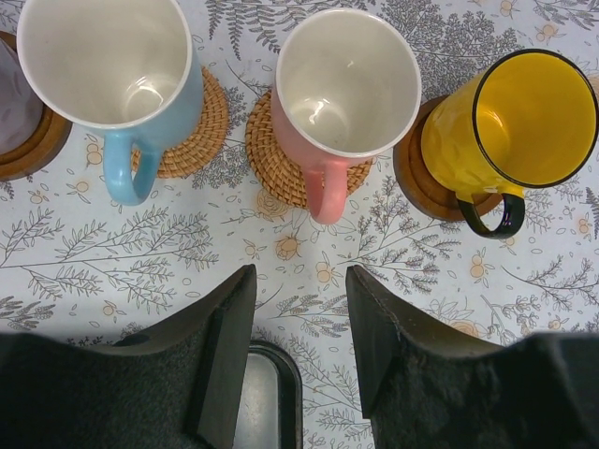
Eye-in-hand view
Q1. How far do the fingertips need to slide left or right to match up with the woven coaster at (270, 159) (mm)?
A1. left 26 mm

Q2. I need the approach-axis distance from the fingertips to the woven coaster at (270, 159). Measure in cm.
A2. 14.9 cm

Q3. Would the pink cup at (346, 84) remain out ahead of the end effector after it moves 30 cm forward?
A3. no

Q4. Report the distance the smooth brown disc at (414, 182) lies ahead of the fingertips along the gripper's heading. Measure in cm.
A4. 14.4 cm

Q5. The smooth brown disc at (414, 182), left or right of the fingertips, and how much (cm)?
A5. right 9.3 cm

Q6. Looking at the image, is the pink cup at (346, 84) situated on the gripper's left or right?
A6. right

